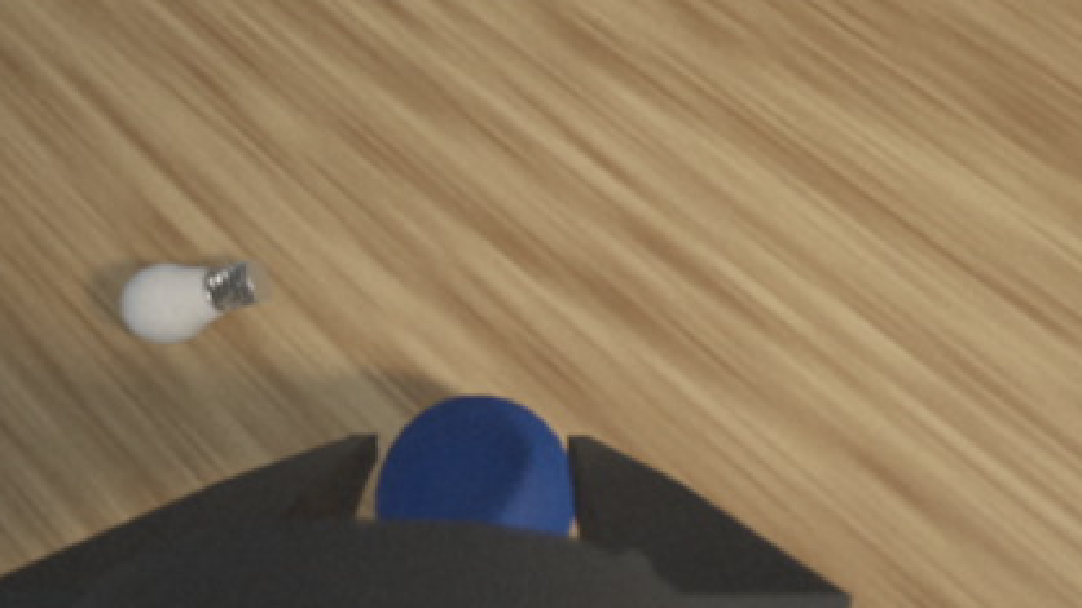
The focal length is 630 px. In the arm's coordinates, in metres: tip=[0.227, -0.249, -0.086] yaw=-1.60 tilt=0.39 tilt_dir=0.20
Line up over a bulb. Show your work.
Bulb: at (190, 298)
Going straight down, the gripper lands at: (478, 443)
Error right in the image ~ -0.076 m
Error up in the image ~ 0.032 m
Image right, in the arm's axes = (cos(yaw), sin(yaw)) = (cos(-1.60), sin(-1.60)) = (-0.029, -1.000)
Image up, in the arm's axes = (-sin(yaw), cos(yaw)) = (1.000, -0.029)
Move = error right * image right + error up * image up = -0.076 * (-0.029, -1.000) + 0.032 * (1.000, -0.029) = (0.034, 0.075) m
Goal = tip + move = (0.227, -0.249) + (0.034, 0.075) = (0.261, -0.174) m
Length of the move = sqrt(0.034**2 + 0.075**2) = 0.082 m
Lined up to begin with (within 0.02 m)? 0.082 >= 0.02, so no
